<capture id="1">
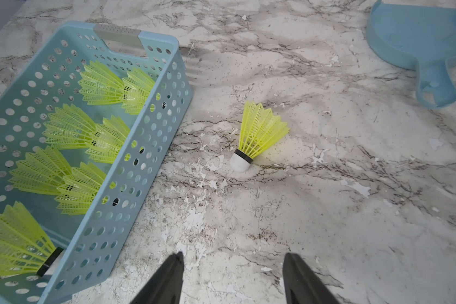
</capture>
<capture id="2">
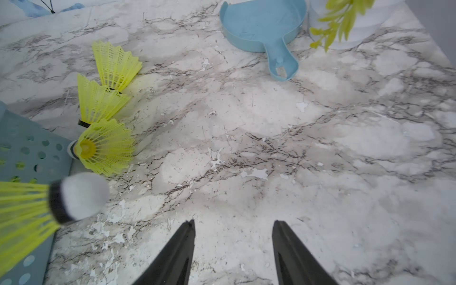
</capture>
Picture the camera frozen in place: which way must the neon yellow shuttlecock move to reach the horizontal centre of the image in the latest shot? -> Right.
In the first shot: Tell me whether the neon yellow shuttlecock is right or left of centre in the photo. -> Left.
